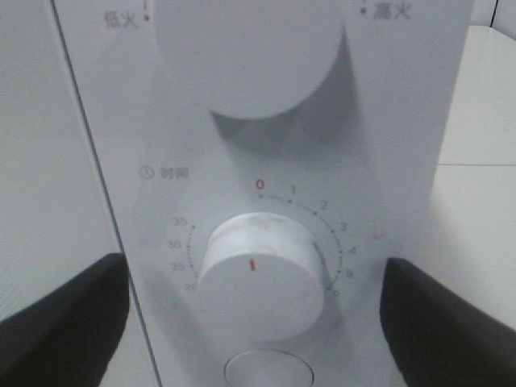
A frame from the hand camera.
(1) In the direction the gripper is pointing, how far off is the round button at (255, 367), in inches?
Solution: Approx. 0.8 inches.
